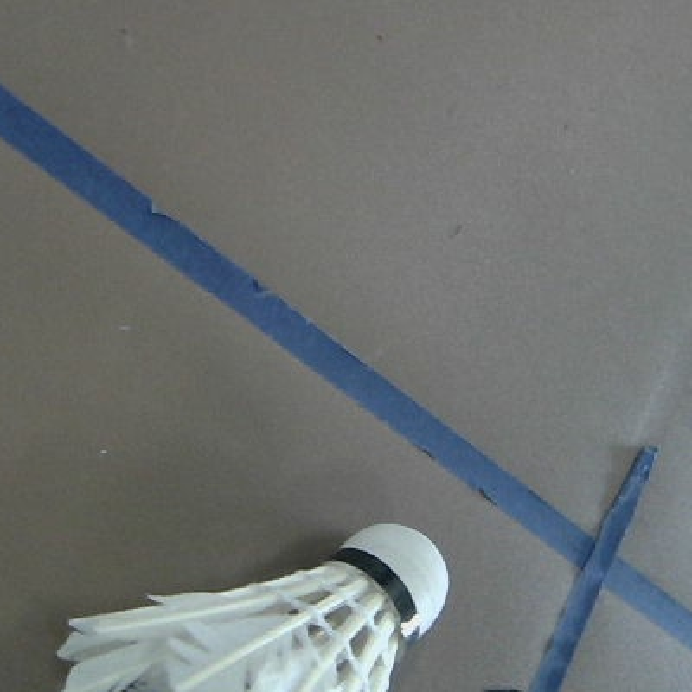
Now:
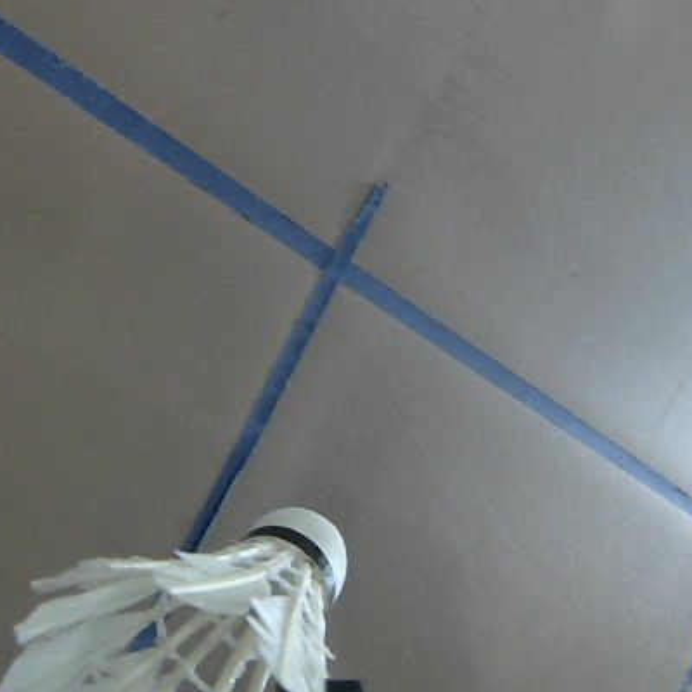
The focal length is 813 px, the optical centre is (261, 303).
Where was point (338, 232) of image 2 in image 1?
[598, 515]
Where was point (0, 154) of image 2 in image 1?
[178, 410]
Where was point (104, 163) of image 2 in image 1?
[309, 422]
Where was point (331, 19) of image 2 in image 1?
[583, 239]
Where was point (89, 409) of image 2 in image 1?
out of view
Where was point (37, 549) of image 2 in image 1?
out of view
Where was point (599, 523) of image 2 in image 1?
out of view
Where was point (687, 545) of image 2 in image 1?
out of view
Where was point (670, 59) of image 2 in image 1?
out of view
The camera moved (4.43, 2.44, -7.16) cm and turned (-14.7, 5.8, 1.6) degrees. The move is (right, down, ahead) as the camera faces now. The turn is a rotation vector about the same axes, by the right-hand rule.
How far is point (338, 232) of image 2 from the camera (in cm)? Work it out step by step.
Same point in image 1: (598, 515)
Lens distortion: small
Without the rotation = (598, 515) rotated by (14.7, -5.8, -1.6) degrees = (499, 290)
Parallax in x = 499 - 338 = 161 px
Pixels from centre = 499 - 261 = 238 px
Depth = (focal length · move right - pixels from centre · move ahead) / parallax = (813 · 4.43 - 238 · (-7.16)) / 161 = (3601.59 - (-1704.08)) / 161 = 5305.67 / 161 = 33.0 cm
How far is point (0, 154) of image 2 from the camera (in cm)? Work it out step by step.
Same point in image 1: (178, 410)
Lens distortion: small
Without the rotation = (178, 410) rotated by (14.7, -5.8, -1.6) degrees = (94, 204)
Parallax in x = 94 - 0 = 94 px
Pixels from centre = 94 - 261 = -167 px
Depth = (focal length · move right - pixels from centre · move ahead) / parallax = (813 · 4.43 - (-167) · (-7.16)) / 94 = (3601.59 - 1195.72) / 94 = 2405.87 / 94 = 25.6 cm
